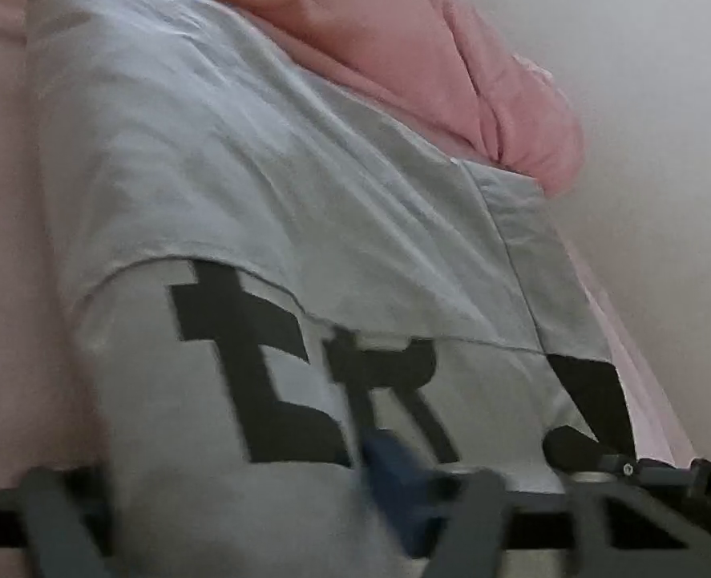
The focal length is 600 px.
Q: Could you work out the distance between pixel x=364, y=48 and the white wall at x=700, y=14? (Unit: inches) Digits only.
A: 46.8
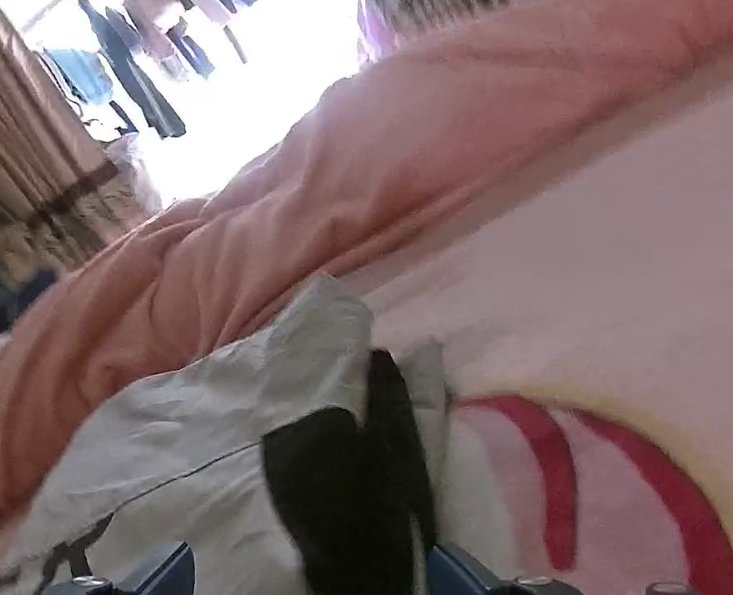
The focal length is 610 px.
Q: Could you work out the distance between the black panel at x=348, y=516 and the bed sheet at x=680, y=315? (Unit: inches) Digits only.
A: 6.7
